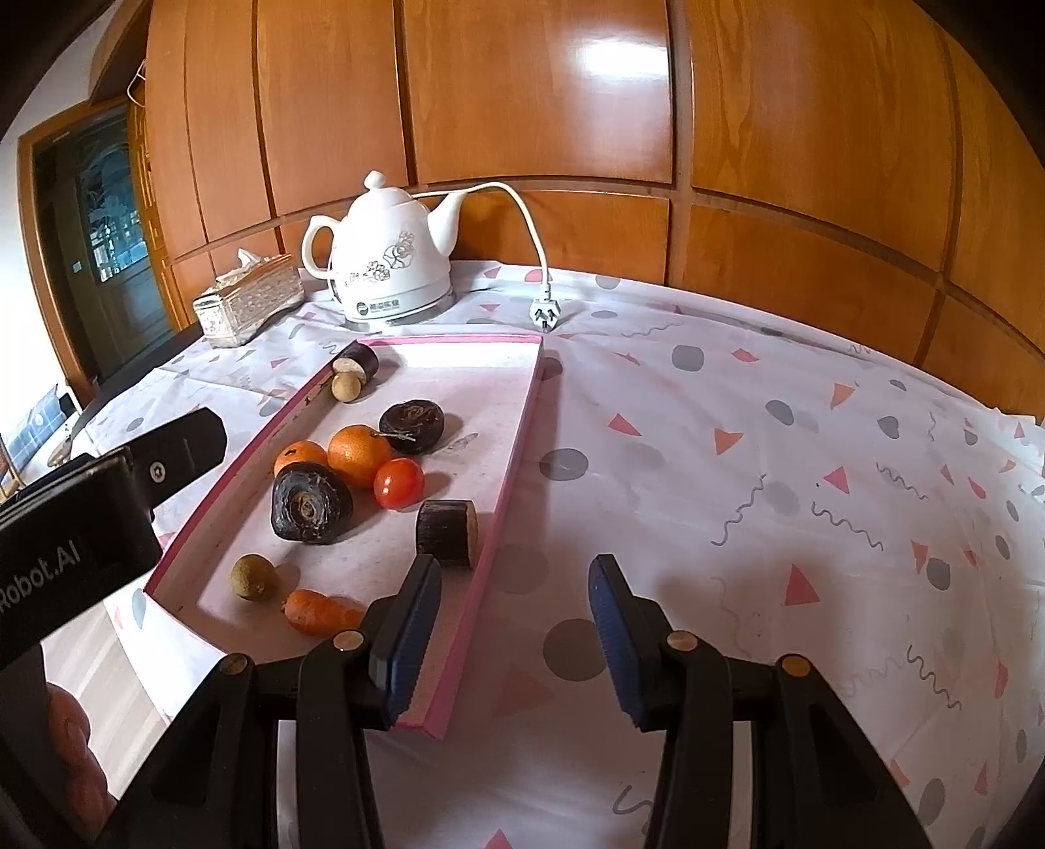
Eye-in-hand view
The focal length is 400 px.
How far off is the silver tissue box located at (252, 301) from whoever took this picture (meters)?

Around 0.503 meters.

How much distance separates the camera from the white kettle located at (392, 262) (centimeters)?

40.7 centimeters from the camera.

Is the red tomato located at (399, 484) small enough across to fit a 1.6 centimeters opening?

no

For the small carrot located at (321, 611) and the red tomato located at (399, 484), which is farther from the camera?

The red tomato is more distant.

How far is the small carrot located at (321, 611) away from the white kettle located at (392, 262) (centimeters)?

Best guess: 38.7 centimeters.

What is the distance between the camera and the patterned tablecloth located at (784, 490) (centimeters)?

It's roughly 23.6 centimeters from the lens.

